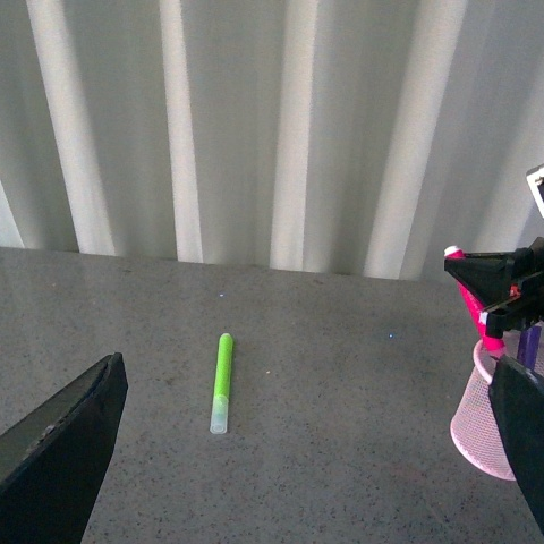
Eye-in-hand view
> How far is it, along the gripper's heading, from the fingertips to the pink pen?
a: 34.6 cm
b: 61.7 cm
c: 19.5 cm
c
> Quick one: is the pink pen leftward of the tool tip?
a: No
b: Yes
a
